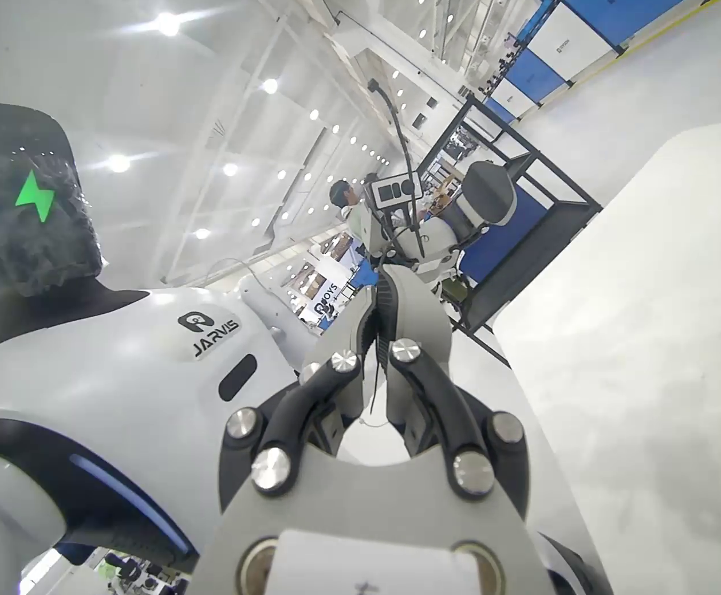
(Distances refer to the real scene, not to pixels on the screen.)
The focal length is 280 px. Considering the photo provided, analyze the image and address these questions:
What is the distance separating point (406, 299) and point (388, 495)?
0.208 ft

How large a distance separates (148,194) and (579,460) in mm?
4989

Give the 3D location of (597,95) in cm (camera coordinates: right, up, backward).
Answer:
(272.2, 231.8, -276.6)

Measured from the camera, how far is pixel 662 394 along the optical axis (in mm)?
289

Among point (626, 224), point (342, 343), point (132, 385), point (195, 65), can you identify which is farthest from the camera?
point (195, 65)

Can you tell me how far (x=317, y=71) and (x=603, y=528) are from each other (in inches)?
230.95

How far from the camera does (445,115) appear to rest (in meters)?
5.750

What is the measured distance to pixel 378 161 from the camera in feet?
21.572

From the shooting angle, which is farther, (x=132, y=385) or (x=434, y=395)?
(x=132, y=385)

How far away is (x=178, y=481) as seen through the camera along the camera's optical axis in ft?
0.805

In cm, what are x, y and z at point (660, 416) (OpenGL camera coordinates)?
(33.8, -13.5, -27.8)

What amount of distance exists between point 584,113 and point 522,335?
3789mm

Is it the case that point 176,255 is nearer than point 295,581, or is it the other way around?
point 295,581

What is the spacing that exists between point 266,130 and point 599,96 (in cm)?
461.7

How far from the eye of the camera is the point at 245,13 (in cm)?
300.0

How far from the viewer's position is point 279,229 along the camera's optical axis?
705.1 cm

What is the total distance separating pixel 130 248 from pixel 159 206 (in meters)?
0.806

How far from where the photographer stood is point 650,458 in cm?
26.4

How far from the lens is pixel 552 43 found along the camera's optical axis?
124.31 inches

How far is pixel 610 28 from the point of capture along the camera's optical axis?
246.0 cm

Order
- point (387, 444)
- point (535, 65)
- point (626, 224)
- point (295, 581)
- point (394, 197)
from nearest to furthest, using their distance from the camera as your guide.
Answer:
point (295, 581)
point (394, 197)
point (626, 224)
point (387, 444)
point (535, 65)

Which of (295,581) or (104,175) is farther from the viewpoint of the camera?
(104,175)

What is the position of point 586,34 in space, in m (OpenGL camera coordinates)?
(2.657, 3.090, -2.719)
